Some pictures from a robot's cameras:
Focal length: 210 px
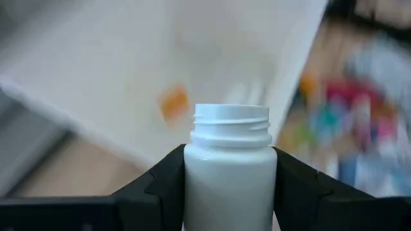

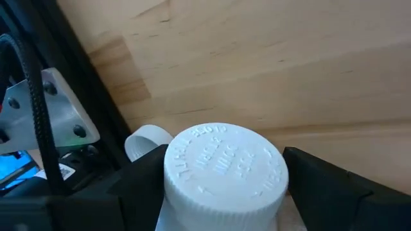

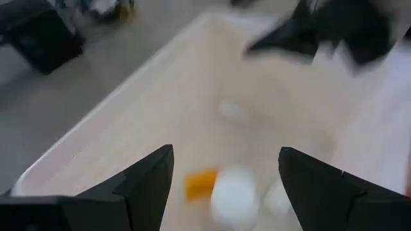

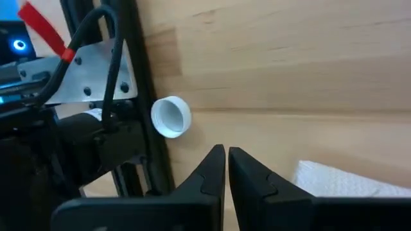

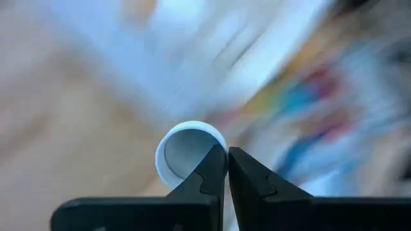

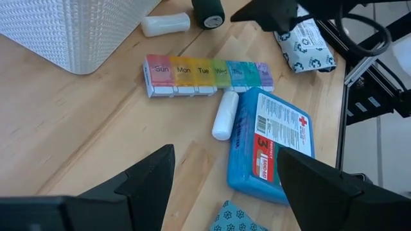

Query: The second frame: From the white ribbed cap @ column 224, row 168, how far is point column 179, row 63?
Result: 0.061 m
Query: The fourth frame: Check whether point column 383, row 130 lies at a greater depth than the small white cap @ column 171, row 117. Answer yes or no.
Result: No
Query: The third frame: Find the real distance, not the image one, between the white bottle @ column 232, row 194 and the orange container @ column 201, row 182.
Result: 0.125 m
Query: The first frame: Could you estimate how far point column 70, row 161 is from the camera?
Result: 0.392 m
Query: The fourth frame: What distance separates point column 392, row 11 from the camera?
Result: 0.109 m
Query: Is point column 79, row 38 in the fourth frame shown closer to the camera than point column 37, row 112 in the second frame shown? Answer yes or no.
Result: No
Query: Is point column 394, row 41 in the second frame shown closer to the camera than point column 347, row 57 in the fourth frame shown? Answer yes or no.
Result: Yes
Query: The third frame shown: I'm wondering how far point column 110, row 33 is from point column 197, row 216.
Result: 2.652 m
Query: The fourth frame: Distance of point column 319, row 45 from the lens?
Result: 0.128 m
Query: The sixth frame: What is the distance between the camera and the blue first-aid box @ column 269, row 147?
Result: 0.287 m
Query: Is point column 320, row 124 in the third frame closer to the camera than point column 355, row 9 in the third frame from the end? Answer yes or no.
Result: No
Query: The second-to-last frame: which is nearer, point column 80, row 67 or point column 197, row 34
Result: Point column 80, row 67
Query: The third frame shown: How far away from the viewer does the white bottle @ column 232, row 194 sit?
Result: 0.237 m
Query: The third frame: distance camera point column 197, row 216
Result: 0.336 m
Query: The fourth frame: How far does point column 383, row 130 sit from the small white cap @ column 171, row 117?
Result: 0.156 m
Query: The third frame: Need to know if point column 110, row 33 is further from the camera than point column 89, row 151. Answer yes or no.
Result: Yes
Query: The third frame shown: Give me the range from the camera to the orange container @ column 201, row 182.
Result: 0.354 m
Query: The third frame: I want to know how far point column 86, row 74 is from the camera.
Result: 2.022 m
